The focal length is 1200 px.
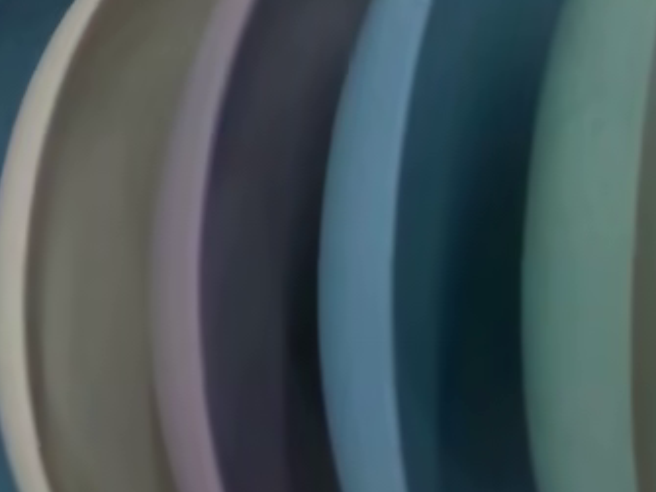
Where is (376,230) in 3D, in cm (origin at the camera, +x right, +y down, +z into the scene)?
(0.9, -0.3, 20.9)

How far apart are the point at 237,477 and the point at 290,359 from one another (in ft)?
0.08

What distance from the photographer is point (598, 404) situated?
181 millimetres

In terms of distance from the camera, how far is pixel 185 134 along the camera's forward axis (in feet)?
0.76

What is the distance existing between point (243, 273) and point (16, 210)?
4.6 centimetres

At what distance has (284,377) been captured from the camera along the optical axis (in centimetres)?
22.6

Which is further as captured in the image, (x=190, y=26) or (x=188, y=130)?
(x=190, y=26)

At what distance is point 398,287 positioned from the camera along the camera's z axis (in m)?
0.21

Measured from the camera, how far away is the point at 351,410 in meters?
0.21

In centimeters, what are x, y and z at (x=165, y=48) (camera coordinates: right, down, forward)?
(-3.6, -4.4, 26.6)

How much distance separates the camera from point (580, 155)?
184 millimetres

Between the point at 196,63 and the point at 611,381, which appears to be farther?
the point at 196,63

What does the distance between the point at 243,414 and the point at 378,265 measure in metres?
0.04

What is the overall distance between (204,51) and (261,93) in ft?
0.05

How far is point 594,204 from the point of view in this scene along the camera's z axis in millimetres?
181

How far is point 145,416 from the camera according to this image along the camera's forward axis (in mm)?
244

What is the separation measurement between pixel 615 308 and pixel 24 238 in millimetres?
114

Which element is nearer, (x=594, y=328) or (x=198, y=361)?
(x=594, y=328)

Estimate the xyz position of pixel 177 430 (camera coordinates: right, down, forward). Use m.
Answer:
(-0.027, 0.033, 0.219)

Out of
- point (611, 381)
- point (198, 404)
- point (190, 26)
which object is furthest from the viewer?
point (190, 26)

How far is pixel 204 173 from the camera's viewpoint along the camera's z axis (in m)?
0.22

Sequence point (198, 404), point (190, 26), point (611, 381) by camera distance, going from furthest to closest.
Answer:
point (190, 26), point (198, 404), point (611, 381)
